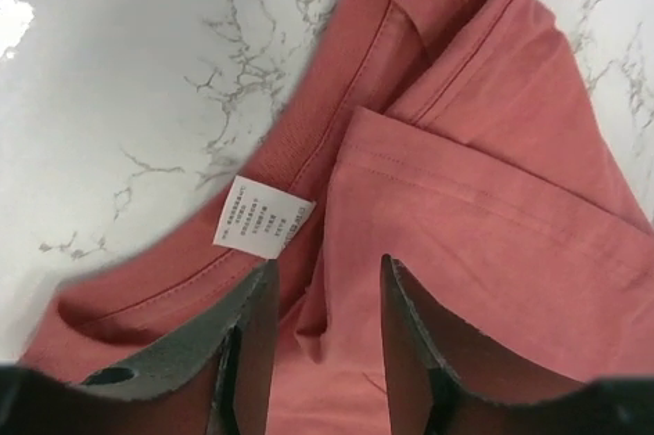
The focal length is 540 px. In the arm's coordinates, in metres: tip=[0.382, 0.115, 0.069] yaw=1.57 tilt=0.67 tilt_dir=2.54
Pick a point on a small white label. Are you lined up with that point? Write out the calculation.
Small white label: pixel (262, 214)
Going straight down, the gripper lands at: (265, 211)
Error right in the image ≈ -0.001 m
Error up in the image ≈ -0.001 m
Image right, in the arm's axes = (cos(yaw), sin(yaw)) = (cos(1.57), sin(1.57)) = (0.001, 1.000)
Image up, in the arm's axes = (-sin(yaw), cos(yaw)) = (-1.000, 0.001)
Move = error right × image right + error up × image up = -0.001 × (0.001, 1.000) + (-0.001) × (-1.000, 0.001) = (0.001, -0.001) m
Target = tip + move = (0.382, 0.115) + (0.001, -0.001) = (0.383, 0.114) m
Distance to move = √(0.001² + (-0.001)²) = 0.001 m
Lined up (within 0.02 m)? 0.001 < 0.02, so yes
